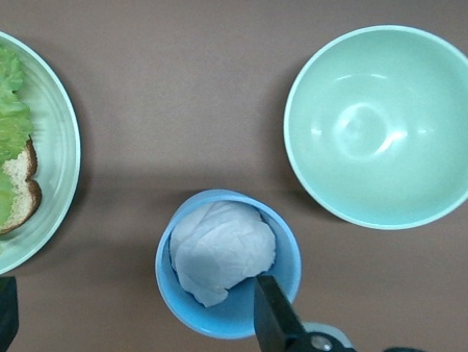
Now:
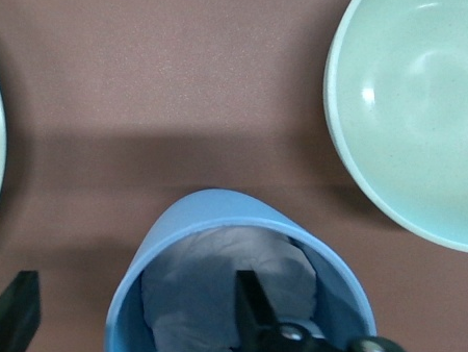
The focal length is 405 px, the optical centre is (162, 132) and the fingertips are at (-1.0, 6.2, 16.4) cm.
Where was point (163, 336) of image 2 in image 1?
[183, 277]
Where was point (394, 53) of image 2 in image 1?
[333, 104]
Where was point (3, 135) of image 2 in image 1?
[79, 153]
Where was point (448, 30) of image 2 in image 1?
[368, 91]
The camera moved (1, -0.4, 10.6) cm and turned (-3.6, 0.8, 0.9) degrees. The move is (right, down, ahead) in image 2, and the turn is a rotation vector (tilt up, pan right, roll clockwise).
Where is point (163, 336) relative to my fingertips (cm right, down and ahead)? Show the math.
Match in image 1: (183, 277)
Lens distortion: small
Without the rotation = (183, 277) rotated by (3.6, -0.8, -0.9) degrees = (179, 249)
Disparity in y = 249 - 336 = -87 px
Pixels from centre = 249 - 132 = 117 px
Depth = (focal length * move down - pixels from centre * move ahead) / disparity = (405 * (-0.4) - 117 * 10.6) / (-87) = (-162 - 1240.2) / (-87) = -1402.2 / (-87) = 16.1 cm
Right of the camera = (x - centre x) * depth / focal length = (163 - 162) * 16.1 / 405 = 0.0 cm
Down from the camera = (y - centre y) * depth / focal length = (336 - 132) * 16.1 / 405 = 8.1 cm
Offset = (right, down, depth) - fingertips = (0.0, 8.1, 16.1) - (-1.0, 6.2, 16.4) = (1.0, 1.9, -0.3) cm
Between the fingers? no
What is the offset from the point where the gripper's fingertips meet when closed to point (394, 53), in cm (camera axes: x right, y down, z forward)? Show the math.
Match in image 1: (333, 104)
Lens distortion: small
Without the rotation = (333, 104) rotated by (3.6, -0.8, -0.9) degrees = (327, 76)
Disparity in x = 327 - 394 = -67 px
Pixels from centre = 327 - 162 = 165 px
Depth = (focal length * move right - pixels from centre * move ahead) / disparity = (405 * 1 - 165 * 10.6) / (-67) = (405 - 1749) / (-67) = -1344 / (-67) = 20.1 cm
Right of the camera = (x - centre x) * depth / focal length = (394 - 162) * 20.1 / 405 = 11.5 cm
Down from the camera = (y - centre y) * depth / focal length = (53 - 132) * 20.1 / 405 = -3.9 cm
Offset = (right, down, depth) - fingertips = (11.5, -3.9, 20.1) - (-1.0, 6.2, 16.4) = (12.5, -10.1, 3.7) cm
Between the fingers? no
